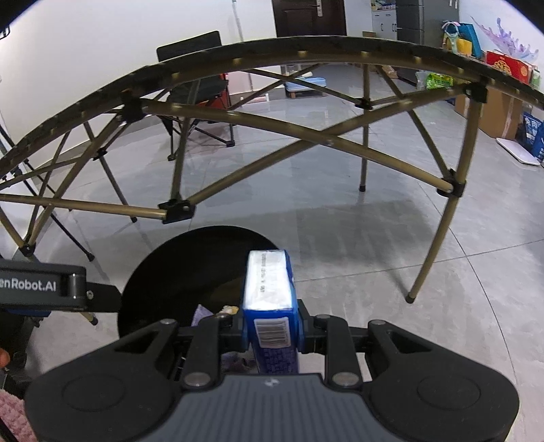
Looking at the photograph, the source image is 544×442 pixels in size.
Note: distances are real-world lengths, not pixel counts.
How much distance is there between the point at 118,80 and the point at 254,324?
0.649 ft

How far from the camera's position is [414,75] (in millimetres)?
1905

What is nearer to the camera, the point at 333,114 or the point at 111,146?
the point at 333,114

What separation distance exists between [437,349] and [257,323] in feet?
0.231

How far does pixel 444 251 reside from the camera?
58.7 cm

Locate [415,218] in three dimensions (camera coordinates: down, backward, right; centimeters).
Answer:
(-8.4, -68.4, 43.6)

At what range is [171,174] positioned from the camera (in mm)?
1044

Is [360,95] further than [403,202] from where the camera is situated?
Yes

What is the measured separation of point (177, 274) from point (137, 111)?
245 mm

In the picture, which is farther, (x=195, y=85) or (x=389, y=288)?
(x=389, y=288)

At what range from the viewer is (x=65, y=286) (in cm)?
8.3

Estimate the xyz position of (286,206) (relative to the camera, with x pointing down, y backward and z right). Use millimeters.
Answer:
(-121, -782, 39)

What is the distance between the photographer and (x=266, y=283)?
0.116 meters

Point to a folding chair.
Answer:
(201, 95)

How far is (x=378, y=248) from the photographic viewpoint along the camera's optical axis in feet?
2.058

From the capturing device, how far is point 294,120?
1305 mm

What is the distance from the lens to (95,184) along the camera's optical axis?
1160mm

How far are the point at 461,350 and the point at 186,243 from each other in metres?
0.585
